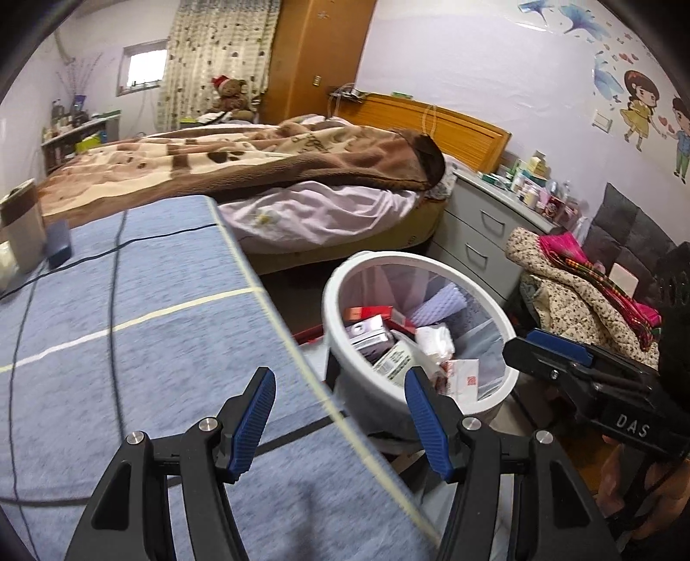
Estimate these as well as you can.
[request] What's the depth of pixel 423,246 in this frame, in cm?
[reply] 103.6 centimetres
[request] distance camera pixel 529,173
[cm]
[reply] 82.6 centimetres
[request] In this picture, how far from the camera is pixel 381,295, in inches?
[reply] 15.3 inches
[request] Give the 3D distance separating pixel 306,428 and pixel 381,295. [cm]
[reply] 25.2 centimetres
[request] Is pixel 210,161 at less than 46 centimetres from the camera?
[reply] no
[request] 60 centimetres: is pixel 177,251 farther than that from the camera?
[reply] no
